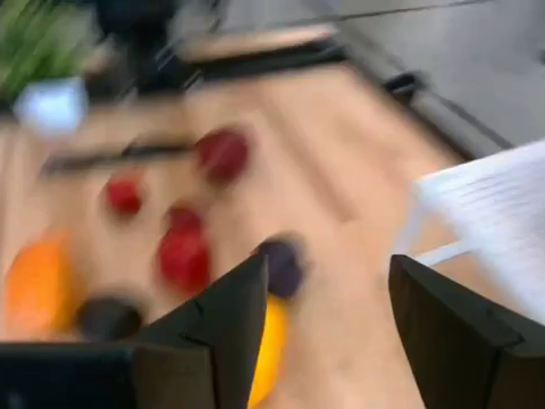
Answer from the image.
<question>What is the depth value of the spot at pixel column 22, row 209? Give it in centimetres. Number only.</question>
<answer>44.9</answer>
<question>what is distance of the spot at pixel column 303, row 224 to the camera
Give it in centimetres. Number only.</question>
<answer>44.0</answer>
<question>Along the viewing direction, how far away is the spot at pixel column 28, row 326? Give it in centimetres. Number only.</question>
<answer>31.8</answer>
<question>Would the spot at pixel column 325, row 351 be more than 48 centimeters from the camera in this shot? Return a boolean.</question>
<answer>false</answer>
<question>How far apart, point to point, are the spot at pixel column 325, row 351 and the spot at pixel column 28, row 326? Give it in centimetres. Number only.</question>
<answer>25.2</answer>
